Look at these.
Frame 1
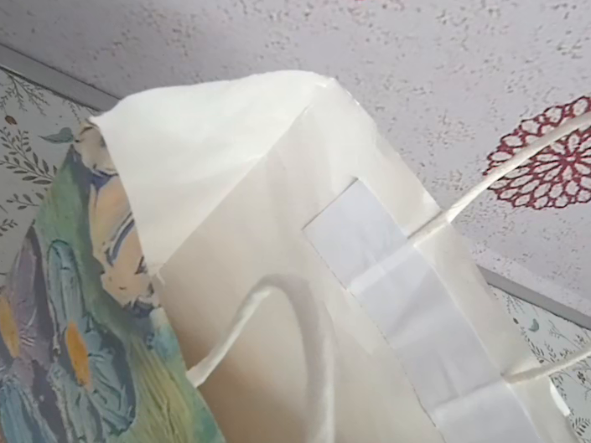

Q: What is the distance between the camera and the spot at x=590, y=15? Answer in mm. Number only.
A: 479
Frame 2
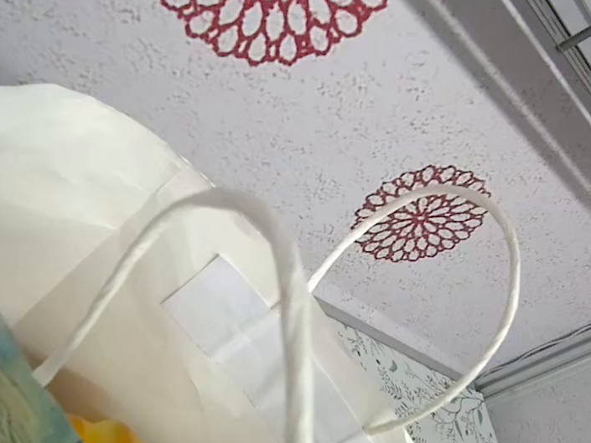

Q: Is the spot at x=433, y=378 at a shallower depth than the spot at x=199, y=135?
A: No.
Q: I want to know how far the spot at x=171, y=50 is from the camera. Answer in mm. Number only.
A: 499
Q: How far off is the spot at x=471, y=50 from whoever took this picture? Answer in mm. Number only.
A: 546
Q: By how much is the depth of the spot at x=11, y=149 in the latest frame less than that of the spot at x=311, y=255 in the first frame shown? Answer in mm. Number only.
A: 66
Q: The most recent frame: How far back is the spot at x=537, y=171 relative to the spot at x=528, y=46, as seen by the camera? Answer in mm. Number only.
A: 134
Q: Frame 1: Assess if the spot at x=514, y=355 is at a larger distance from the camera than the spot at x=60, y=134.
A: No.
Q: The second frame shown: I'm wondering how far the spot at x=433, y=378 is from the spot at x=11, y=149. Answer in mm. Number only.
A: 820
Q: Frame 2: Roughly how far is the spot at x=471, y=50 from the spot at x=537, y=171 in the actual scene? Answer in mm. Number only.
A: 207
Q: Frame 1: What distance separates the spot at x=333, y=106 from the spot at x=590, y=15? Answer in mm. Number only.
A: 352
